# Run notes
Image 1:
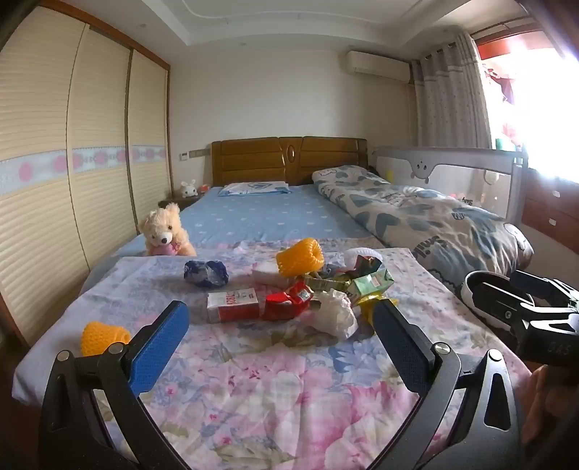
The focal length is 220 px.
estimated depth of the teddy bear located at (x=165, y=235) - 59.8 cm.
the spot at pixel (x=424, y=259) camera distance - 56.3 cm.
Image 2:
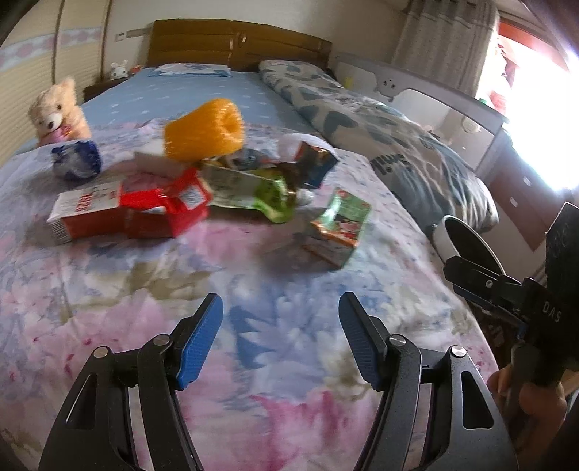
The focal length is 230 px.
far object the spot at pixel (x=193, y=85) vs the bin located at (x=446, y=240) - The spot at pixel (x=193, y=85).
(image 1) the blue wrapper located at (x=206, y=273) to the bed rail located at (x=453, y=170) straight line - 143.4 cm.
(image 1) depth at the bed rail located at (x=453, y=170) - 101.7 cm.
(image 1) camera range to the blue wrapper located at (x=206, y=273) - 42.5 cm.
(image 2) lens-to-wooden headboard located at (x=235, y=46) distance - 150.1 cm.
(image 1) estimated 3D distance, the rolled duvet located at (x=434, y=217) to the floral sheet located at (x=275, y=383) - 85.1 cm.
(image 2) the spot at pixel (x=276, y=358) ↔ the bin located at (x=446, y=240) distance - 28.9 cm.
